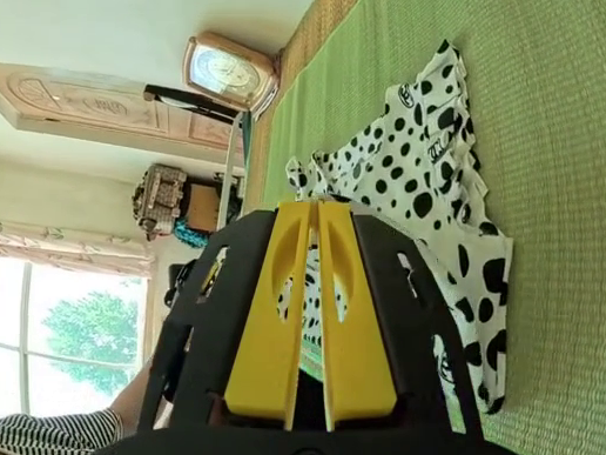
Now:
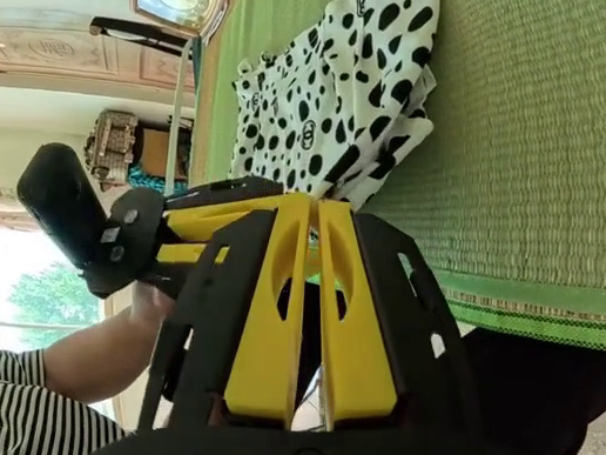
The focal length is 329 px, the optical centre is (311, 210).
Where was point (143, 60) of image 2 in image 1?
[194, 123]
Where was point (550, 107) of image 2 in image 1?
[566, 352]
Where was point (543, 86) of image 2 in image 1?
[565, 332]
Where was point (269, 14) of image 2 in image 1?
[322, 122]
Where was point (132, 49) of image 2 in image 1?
[183, 114]
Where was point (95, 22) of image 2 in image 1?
[148, 89]
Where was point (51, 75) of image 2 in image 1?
[103, 129]
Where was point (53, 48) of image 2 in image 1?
[106, 106]
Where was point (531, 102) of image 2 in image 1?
[553, 343]
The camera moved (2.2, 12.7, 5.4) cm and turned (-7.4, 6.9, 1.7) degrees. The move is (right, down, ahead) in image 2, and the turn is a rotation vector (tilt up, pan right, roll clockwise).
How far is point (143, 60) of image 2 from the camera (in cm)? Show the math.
Same point in image 1: (194, 123)
Lens distortion: too large to triangulate
Depth by eye ~ 167.1 cm
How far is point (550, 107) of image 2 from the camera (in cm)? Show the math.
Same point in image 1: (566, 352)
Lens distortion: too large to triangulate
Depth by eye ~ 15.3 cm
